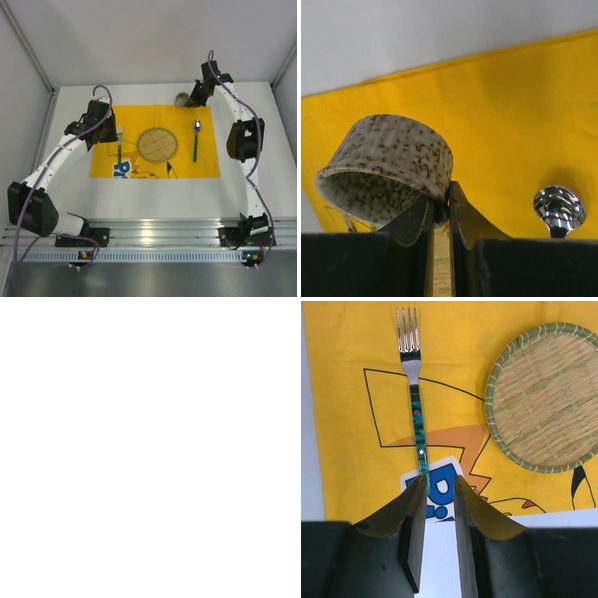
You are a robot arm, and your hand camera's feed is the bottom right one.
**Tell me how far the end effector's fingertips are from the woven plate at (553,397). Reply in plain English.**
Close to 22.8 cm.

**Distance, please: fingertips to the fork at (416,418). Reply in plain English.**
14.8 cm.

